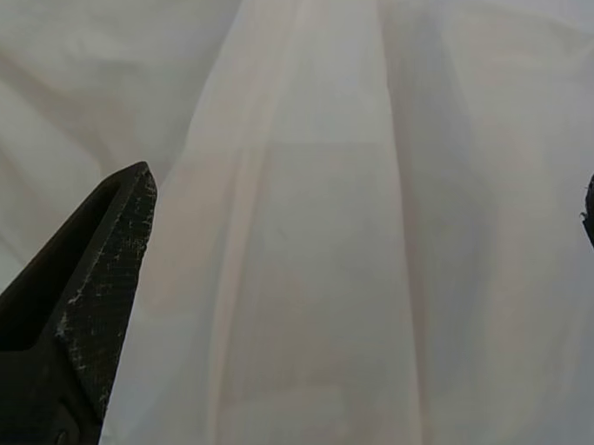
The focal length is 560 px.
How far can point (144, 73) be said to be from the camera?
21.9 centimetres

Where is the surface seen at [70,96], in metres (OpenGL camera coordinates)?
(-0.092, 0.052, -0.232)

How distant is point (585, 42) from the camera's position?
18.2 centimetres

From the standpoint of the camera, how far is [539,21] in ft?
0.594

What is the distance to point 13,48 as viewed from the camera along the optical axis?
0.226 meters

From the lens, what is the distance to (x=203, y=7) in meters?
0.205

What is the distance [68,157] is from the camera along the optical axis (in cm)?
24.2

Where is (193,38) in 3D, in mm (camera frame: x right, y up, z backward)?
(-38, 69, -210)

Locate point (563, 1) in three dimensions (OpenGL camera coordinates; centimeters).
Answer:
(9.0, 7.5, -18.2)

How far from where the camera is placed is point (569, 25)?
0.597 feet

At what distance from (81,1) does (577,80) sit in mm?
182

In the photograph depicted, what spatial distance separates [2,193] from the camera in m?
0.239

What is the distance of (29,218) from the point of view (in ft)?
0.795
